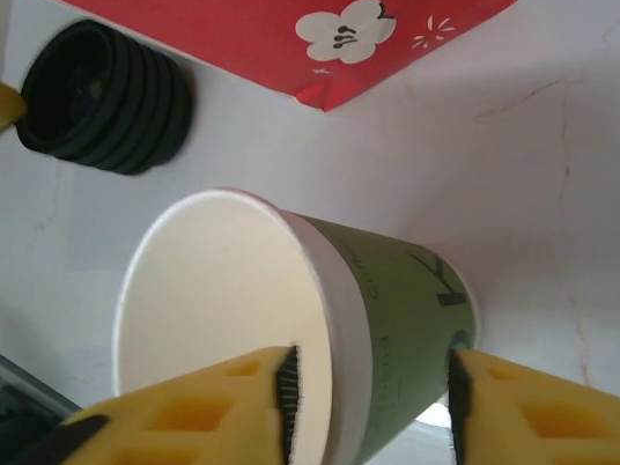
Prompt: How far does the hand have to reach forward to get level with the cardboard napkin box at 312,14? A rough figure will do.
Response: Around 4 in forward.

Prompt: The green paper cup at 233,277, left or right of the fingertips, and how much? A rough figure will do.
Response: Probably 2 in to the left.

Prompt: What's the remaining forward stroke to the green paper cup at 233,277? A rough figure will do.
Response: Estimated 2 in.

